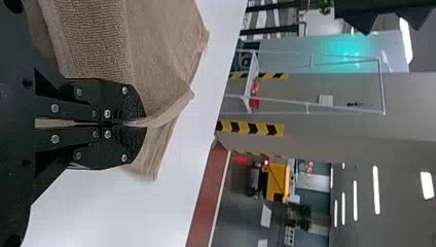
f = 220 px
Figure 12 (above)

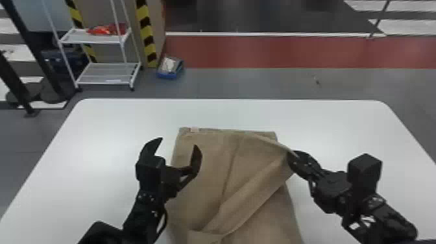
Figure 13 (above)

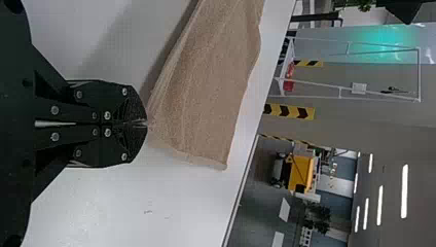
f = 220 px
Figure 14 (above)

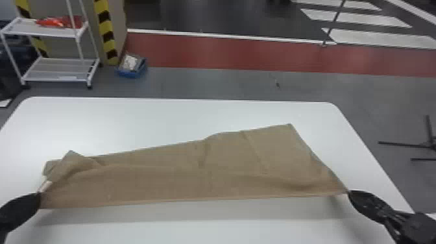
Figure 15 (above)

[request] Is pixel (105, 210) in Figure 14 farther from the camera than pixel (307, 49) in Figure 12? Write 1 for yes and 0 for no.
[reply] 0
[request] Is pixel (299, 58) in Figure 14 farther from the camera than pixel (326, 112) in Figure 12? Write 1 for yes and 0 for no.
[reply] 1
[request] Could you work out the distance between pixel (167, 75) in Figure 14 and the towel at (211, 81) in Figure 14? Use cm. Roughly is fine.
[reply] 11 centimetres
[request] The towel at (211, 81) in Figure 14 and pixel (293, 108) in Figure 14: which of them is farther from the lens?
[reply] pixel (293, 108) in Figure 14
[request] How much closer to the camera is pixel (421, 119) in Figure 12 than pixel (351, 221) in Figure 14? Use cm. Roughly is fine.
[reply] 1061 centimetres
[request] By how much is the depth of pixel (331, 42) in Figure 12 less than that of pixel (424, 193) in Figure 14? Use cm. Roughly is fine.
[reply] 185 centimetres
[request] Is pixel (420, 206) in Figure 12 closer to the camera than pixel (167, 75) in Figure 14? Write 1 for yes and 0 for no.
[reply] 0
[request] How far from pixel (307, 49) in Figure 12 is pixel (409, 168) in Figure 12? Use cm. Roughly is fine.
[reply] 161 centimetres
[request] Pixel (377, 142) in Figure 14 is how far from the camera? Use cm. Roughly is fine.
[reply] 228 centimetres
